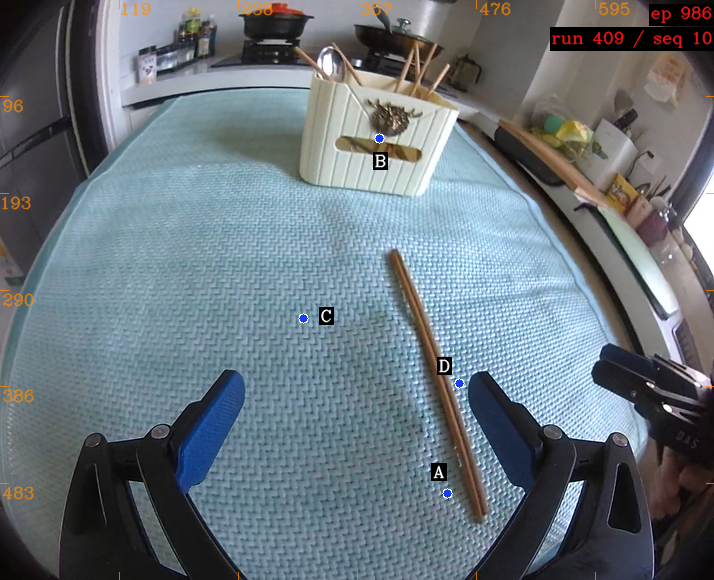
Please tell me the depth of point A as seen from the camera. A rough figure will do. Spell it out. One hundred thirty-nine millimetres
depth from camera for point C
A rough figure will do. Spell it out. One hundred ninety-eight millimetres
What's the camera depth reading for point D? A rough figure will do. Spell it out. One hundred ninety-two millimetres
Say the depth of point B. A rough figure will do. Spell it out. Two hundred fifty-one millimetres
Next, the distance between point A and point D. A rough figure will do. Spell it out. Eighty-five millimetres
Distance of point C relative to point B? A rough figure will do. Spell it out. One hundred ninety-seven millimetres
